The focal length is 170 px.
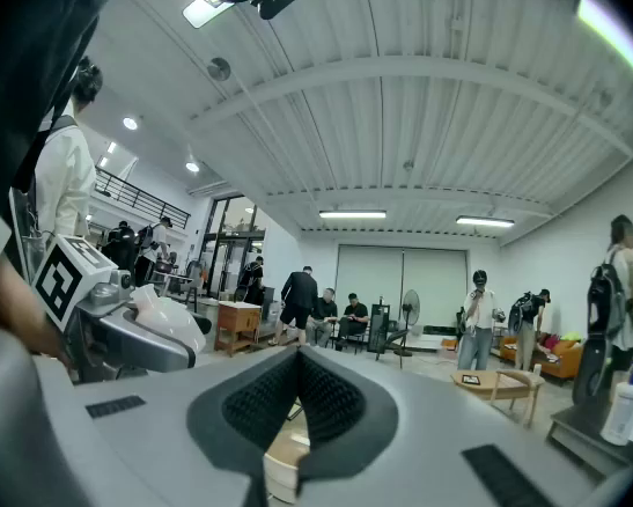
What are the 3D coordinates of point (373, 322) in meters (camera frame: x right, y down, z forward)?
(1.209, 1.435, 3.457)

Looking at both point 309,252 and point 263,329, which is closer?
point 263,329

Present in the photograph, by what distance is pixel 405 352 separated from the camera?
3.229 metres

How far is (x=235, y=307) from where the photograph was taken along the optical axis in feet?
7.326

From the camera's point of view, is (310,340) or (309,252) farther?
(309,252)

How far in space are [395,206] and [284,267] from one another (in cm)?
329.7

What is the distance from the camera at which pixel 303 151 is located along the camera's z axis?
82.64 inches

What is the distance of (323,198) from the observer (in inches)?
116.22

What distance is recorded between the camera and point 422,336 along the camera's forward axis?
3.548 meters

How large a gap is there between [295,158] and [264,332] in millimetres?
3027

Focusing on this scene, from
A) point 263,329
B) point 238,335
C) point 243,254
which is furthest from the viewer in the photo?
point 243,254

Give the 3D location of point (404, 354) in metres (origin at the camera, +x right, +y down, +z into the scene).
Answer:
(1.886, 2.101, 3.175)

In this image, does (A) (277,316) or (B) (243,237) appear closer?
(A) (277,316)

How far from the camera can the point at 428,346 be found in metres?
3.422

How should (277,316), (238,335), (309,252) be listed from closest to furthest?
(238,335), (277,316), (309,252)

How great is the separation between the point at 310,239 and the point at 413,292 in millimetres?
2963

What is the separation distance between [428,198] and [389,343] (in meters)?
2.375

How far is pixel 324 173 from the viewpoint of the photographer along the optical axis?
2.512 meters

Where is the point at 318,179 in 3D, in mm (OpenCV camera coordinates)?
(47, -1169, 2681)

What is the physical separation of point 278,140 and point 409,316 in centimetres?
394.2

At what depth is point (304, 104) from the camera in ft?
4.764

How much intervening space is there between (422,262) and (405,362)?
2431 millimetres

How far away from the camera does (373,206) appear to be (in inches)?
131.96
